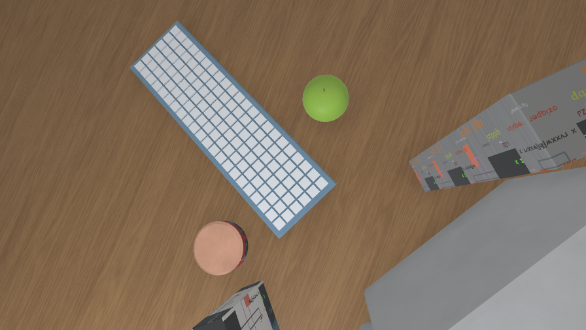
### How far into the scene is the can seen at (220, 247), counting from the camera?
Roughly 485 mm from the viewpoint.

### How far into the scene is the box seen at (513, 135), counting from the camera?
Roughly 209 mm from the viewpoint.

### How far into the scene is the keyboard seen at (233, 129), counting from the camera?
Roughly 531 mm from the viewpoint.

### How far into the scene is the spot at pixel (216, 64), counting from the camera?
Roughly 553 mm from the viewpoint.

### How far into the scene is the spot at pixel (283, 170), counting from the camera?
Roughly 504 mm from the viewpoint.

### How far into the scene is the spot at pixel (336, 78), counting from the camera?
Roughly 469 mm from the viewpoint.

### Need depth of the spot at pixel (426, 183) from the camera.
Looks like 454 mm.

